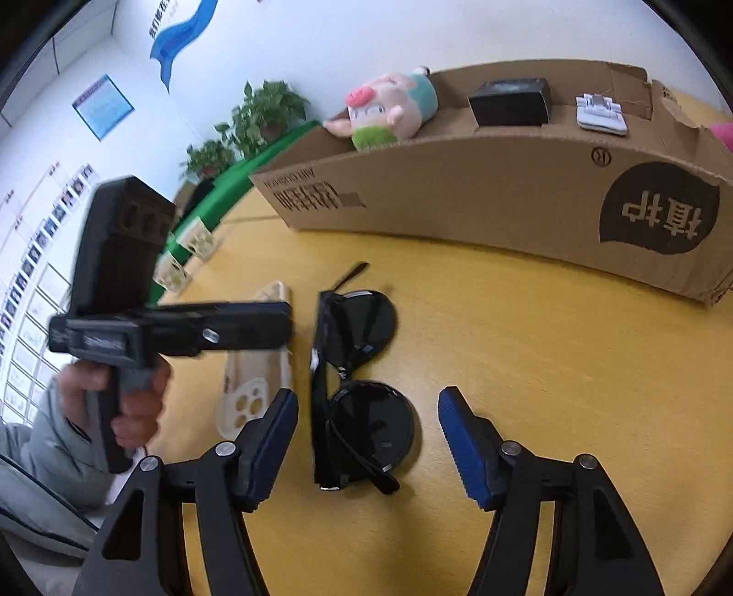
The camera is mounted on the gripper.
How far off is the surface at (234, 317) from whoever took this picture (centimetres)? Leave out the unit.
12

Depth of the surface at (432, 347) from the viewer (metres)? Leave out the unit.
0.16

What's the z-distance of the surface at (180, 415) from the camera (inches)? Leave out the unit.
10

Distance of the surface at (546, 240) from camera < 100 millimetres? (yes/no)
no

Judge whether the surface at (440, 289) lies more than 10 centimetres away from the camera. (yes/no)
yes

